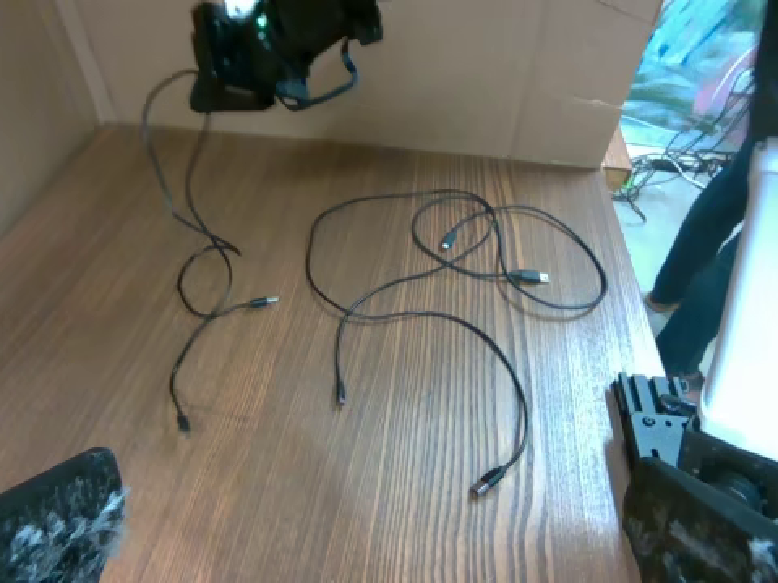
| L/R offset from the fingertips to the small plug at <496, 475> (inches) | 4.0 to the right |
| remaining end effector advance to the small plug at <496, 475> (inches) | 10.7 |
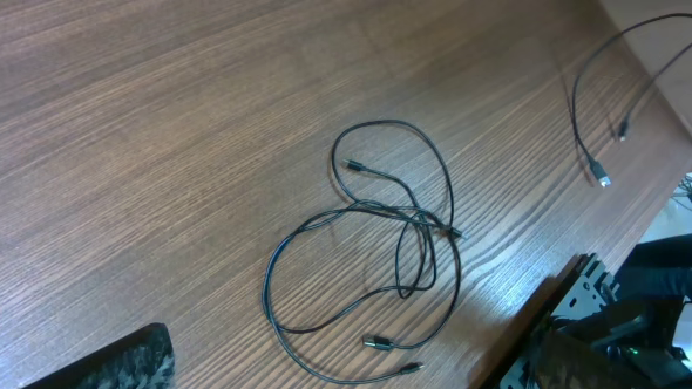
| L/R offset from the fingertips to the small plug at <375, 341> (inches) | 0.7 to the right |
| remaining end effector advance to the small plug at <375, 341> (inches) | 9.2 |
